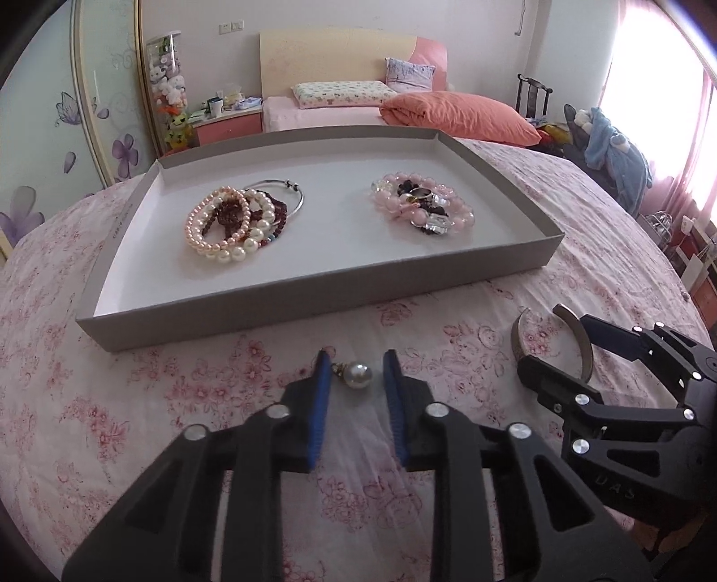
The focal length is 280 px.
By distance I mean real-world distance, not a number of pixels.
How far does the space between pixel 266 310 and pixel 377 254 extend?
0.083 meters

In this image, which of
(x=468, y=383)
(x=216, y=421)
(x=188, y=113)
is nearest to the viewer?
(x=216, y=421)

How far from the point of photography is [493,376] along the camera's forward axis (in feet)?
0.422

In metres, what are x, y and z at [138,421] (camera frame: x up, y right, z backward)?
(-0.066, -0.112, -0.096)

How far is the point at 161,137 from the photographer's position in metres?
1.403

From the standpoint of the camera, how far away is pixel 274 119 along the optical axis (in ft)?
4.044

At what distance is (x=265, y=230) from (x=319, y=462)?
5.70 inches

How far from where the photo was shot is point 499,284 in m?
0.171

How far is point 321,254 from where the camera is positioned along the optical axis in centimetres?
17.4

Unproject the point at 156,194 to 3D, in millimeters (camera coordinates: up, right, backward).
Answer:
(97, -200, -207)

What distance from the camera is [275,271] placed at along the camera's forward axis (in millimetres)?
162

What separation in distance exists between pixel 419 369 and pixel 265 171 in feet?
0.739

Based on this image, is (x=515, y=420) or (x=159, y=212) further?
(x=159, y=212)

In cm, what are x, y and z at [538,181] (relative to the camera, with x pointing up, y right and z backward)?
(15.6, 25.6, -30.6)

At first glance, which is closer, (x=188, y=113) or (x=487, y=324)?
(x=487, y=324)

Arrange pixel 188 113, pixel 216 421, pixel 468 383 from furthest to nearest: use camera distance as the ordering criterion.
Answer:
pixel 188 113
pixel 468 383
pixel 216 421

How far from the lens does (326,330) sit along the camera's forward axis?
0.141 m

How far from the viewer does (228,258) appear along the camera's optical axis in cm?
16.0

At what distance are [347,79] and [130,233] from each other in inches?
82.53

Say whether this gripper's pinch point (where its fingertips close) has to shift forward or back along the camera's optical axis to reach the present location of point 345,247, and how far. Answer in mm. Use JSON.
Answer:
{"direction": "forward", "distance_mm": 49}

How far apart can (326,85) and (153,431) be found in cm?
198.5

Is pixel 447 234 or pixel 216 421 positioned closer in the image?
pixel 216 421

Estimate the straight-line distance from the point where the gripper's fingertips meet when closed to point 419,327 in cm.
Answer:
4.0

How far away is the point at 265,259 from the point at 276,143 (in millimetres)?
156

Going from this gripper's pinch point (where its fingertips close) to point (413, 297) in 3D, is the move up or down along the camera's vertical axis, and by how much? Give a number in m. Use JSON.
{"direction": "up", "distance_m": 0.032}

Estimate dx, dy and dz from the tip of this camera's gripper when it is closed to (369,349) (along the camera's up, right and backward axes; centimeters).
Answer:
(0.6, 0.6, -0.5)

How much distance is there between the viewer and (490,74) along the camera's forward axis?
181.3cm
